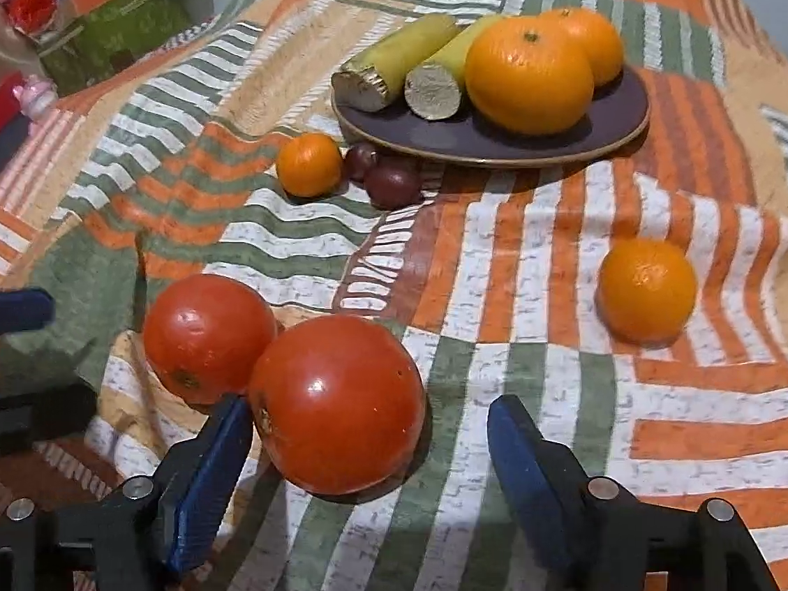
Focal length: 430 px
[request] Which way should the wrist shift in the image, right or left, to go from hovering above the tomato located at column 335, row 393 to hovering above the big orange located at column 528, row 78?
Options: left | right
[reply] right
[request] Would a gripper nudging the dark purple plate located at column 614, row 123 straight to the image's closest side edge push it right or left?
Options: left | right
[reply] right
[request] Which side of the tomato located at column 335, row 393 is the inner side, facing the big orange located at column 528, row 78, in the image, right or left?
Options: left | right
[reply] right
